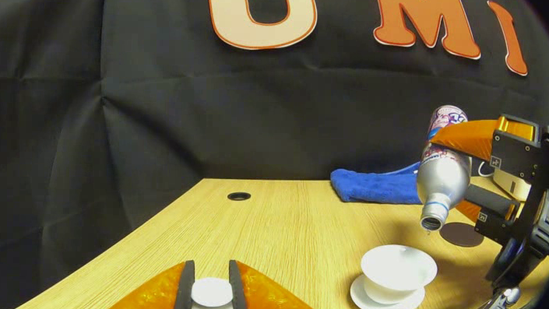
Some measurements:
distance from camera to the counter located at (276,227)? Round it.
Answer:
about 44cm
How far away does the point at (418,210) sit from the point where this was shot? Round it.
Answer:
about 49cm
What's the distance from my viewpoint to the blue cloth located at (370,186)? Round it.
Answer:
about 58cm
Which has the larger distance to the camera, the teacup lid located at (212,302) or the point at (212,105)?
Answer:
the point at (212,105)
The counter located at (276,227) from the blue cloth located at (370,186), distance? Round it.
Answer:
about 28cm
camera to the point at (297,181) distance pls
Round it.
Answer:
about 73cm
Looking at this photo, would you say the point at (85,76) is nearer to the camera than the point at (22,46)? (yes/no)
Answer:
no
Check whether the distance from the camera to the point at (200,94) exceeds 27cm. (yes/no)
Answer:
yes
